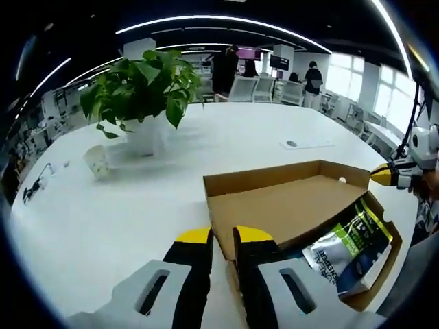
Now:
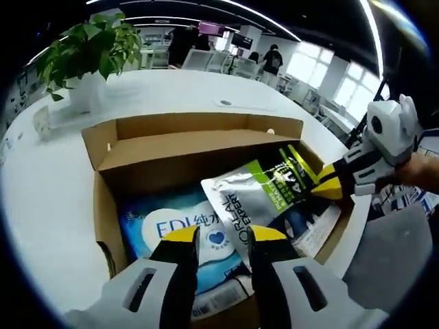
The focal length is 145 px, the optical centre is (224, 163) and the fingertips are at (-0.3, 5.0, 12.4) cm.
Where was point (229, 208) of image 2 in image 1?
[319, 260]
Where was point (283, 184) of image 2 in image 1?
[356, 234]
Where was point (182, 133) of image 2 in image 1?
[267, 187]
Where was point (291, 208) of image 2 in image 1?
[361, 253]
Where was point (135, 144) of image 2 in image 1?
[228, 202]
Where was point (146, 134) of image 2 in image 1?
[234, 191]
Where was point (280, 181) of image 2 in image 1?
[354, 233]
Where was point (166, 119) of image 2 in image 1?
[252, 175]
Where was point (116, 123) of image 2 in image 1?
[203, 179]
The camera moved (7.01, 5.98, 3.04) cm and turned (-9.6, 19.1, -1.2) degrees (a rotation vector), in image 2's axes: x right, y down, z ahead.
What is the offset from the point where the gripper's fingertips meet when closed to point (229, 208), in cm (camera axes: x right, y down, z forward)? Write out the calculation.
Match in image 1: (319, 260)
Lens distortion: too large to triangulate
Depth by eye ≈ 15.3 cm
Right of the camera ≈ 0.5 cm
Down from the camera ≈ 4.9 cm
From the fingertips = (right, down, depth) − fingertips = (0.5, 4.9, 15.3) − (-0.3, 5.0, 12.4) = (0.8, -0.1, 2.9) cm
Between the fingers? no
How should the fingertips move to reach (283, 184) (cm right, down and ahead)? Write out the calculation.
Match in image 1: (356, 234)
Lens distortion: too large to triangulate
Depth by eye ≈ 17.4 cm
Right of the camera ≈ 7.6 cm
Down from the camera ≈ 2.7 cm
From the fingertips = (right, down, depth) − fingertips = (7.6, 2.7, 17.4) − (-0.3, 5.0, 12.4) = (7.9, -2.3, 5.0) cm
Between the fingers? no
